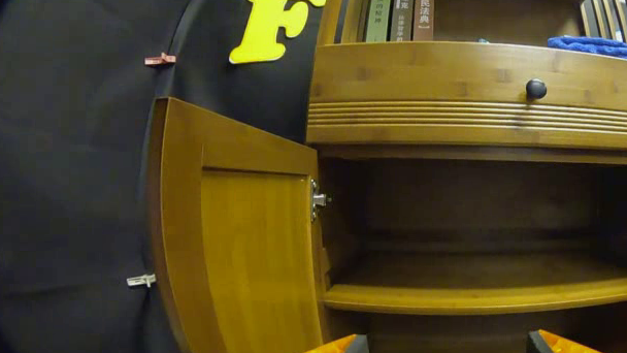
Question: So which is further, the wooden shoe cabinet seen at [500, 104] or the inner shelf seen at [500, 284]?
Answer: Farther: the inner shelf

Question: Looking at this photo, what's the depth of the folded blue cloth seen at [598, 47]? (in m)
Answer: The folded blue cloth seen at [598, 47] sits about 0.332 m away.

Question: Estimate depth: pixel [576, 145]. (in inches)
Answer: 11.4 in from the camera.

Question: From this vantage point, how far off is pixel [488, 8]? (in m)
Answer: It's about 0.655 m away.

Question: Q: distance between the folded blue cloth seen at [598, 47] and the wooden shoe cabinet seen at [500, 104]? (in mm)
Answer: Estimated: 249 mm.

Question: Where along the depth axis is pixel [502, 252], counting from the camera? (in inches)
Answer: Looks like 24.4 in.

